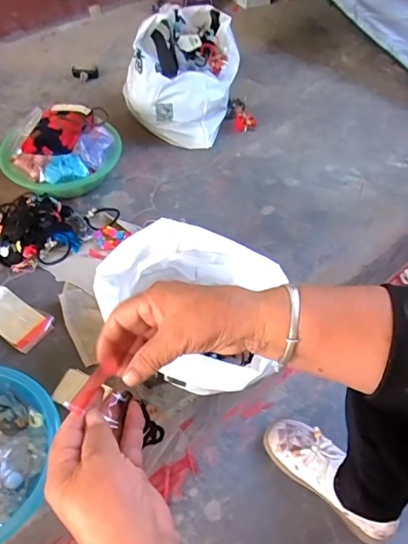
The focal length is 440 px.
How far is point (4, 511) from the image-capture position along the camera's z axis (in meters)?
0.515

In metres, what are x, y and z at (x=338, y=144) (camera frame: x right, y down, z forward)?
(0.315, -0.299, 1.064)

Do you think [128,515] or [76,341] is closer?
[128,515]

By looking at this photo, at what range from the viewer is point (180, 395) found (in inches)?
25.50

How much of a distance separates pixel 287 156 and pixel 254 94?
0.292 metres

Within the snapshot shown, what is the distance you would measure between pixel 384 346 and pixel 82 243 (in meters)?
0.612

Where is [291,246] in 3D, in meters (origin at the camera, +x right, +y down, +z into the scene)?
(0.164, -0.047, 0.839)

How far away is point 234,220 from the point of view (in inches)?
34.83

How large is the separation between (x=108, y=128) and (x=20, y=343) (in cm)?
48.7

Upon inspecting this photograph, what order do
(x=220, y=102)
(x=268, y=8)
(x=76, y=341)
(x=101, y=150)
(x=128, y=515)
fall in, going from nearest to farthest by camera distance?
(x=128, y=515), (x=76, y=341), (x=101, y=150), (x=220, y=102), (x=268, y=8)

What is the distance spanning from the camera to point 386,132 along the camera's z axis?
1100 millimetres

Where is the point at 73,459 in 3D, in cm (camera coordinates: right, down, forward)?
(-8.8, 12.6, 28.7)

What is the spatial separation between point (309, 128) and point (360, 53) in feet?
1.278

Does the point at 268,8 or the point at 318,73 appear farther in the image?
the point at 268,8

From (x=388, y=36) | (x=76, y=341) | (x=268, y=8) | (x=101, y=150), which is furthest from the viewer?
(x=268, y=8)

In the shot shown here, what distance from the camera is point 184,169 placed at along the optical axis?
3.246 feet

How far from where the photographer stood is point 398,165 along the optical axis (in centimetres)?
100.8

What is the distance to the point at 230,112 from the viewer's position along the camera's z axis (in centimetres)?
109.2

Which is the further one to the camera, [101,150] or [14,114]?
[14,114]

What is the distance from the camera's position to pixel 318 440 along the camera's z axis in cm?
74.9

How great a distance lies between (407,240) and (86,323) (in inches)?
25.31

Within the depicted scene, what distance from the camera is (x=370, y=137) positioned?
3.586ft

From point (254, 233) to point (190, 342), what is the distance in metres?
0.568
